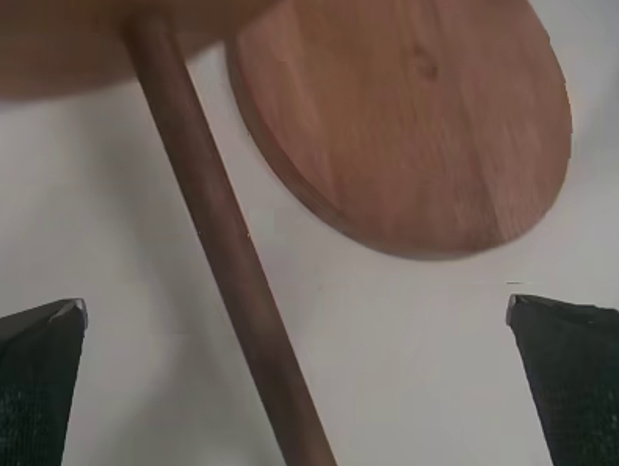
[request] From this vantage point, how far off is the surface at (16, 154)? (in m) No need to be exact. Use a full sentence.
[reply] In this image, the depth of the surface at (16, 154) is roughly 0.16 metres.
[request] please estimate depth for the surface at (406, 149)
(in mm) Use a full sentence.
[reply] The surface at (406, 149) has a depth from the camera of 215 millimetres.
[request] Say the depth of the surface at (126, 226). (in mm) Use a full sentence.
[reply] Relative to the camera, the surface at (126, 226) sits at a depth of 172 millimetres.
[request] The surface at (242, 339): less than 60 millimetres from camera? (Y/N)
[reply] N
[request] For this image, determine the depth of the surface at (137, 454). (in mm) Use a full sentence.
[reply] The depth of the surface at (137, 454) is 156 millimetres.
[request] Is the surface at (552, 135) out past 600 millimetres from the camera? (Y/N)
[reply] N
